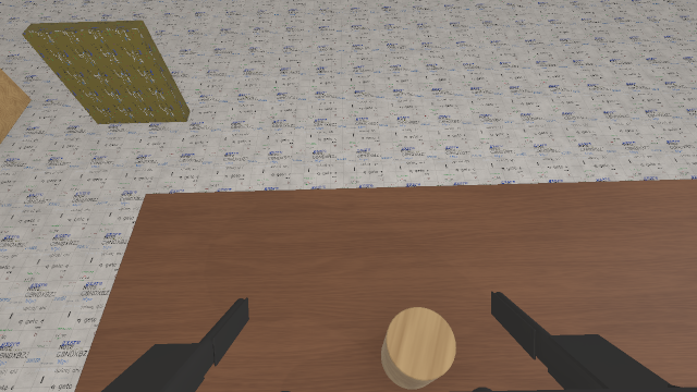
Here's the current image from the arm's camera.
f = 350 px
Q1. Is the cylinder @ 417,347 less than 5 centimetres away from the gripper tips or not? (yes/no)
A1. no

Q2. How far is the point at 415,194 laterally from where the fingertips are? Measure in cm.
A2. Just about 5.4 centimetres to the right.

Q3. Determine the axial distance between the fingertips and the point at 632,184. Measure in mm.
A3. Roughly 218 millimetres ahead of the tips.

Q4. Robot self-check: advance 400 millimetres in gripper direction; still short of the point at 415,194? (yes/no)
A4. no

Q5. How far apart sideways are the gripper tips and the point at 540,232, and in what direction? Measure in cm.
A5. Looks like 16.5 centimetres to the right.

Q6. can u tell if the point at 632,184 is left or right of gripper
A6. Easy: right.

